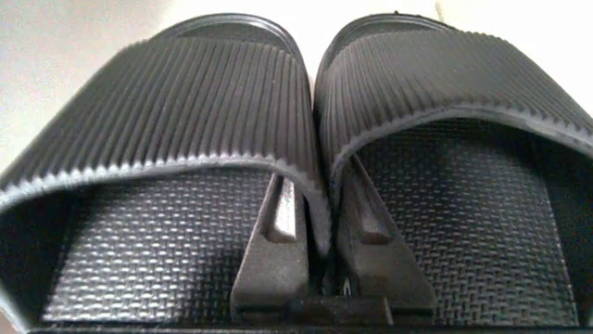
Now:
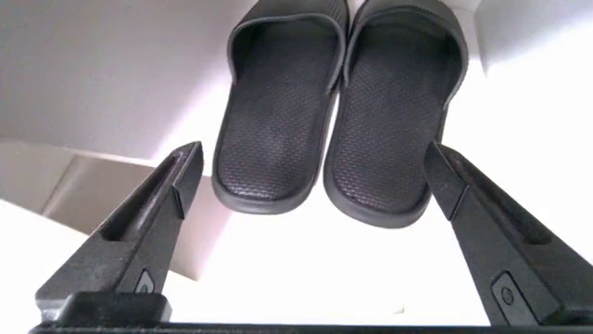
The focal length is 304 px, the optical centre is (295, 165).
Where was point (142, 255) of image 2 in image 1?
on the gripper
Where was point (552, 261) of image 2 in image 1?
on the gripper
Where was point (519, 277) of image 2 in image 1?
on the gripper
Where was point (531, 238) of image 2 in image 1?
on the gripper
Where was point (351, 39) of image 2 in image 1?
moved
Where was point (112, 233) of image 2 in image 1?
on the gripper
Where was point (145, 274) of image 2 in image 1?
on the gripper
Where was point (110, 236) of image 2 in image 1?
on the gripper
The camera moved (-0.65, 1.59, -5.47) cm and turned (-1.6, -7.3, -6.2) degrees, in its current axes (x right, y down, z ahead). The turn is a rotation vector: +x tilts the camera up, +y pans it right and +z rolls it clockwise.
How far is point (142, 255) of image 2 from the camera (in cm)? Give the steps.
In image 1: it moves with the camera, so can't triangulate
Depth ≈ 7.4 cm
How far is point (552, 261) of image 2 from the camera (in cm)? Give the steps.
In image 1: it moves with the camera, so can't triangulate
Depth ≈ 7.1 cm
